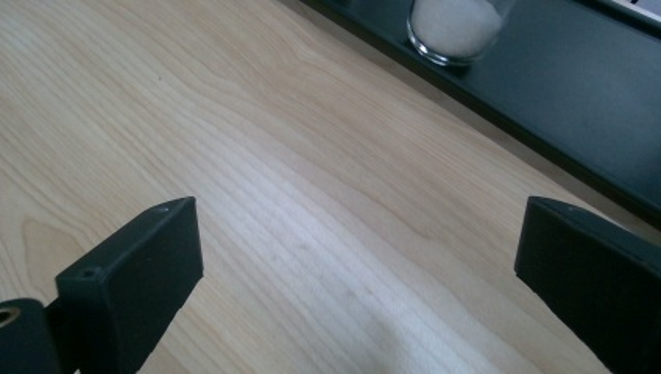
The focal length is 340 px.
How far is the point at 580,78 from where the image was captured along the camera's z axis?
0.24 meters

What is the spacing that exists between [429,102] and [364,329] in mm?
151

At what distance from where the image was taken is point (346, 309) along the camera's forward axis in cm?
15.3

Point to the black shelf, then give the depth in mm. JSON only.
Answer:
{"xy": [593, 86], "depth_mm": 234}

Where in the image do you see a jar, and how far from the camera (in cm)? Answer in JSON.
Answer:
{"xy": [455, 27], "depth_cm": 19.9}

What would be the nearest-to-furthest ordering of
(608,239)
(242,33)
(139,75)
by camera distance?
(608,239), (139,75), (242,33)

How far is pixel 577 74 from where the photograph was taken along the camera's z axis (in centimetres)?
23.9

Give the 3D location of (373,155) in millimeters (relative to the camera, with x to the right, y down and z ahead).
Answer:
(25, -18, 198)

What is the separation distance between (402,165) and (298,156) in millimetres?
60

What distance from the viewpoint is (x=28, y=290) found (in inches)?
5.66

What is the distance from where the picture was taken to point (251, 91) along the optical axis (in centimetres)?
21.4

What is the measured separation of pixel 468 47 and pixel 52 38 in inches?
10.56

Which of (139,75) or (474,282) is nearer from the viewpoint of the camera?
(474,282)

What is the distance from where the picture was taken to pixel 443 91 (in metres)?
0.23

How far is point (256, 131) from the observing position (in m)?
0.20

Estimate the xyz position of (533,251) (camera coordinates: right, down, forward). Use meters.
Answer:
(0.052, 0.017, 0.086)

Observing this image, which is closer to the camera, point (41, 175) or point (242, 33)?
point (41, 175)

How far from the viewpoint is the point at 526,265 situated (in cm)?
8.9

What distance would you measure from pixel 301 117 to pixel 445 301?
129 millimetres
